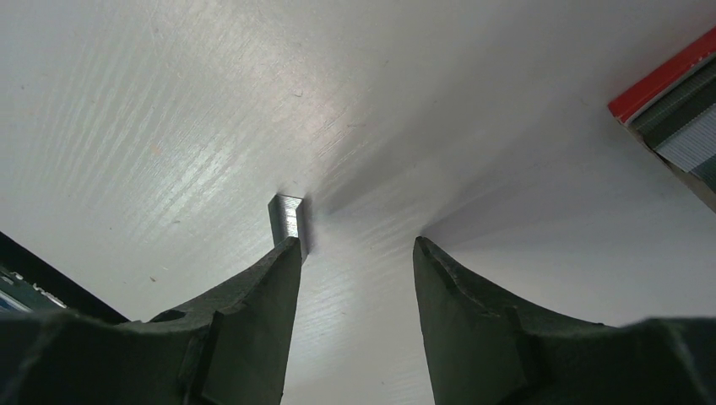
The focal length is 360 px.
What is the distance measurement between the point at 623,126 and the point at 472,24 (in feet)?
0.16

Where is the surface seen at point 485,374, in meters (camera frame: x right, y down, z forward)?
(0.023, 0.032, 0.067)

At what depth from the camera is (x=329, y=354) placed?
0.22m

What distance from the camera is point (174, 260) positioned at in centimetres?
20.4

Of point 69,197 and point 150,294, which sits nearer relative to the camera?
point 69,197

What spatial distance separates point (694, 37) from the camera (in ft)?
0.29

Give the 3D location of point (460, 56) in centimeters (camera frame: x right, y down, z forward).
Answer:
(2.9, -4.3, 10.5)

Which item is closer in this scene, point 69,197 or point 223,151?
point 223,151

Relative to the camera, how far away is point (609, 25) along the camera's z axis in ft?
0.30

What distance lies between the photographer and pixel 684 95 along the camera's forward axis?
0.09m

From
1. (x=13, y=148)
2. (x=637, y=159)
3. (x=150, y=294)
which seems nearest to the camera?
(x=637, y=159)

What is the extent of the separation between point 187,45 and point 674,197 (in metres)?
0.17

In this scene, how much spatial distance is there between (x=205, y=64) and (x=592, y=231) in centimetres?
15.0

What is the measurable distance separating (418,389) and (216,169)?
17.2cm

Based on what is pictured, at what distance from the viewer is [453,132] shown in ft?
0.39

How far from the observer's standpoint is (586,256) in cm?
13.5

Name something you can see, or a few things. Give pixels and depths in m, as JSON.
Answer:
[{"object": "staples", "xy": [290, 218], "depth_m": 0.161}]

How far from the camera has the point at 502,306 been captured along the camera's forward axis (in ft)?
0.26
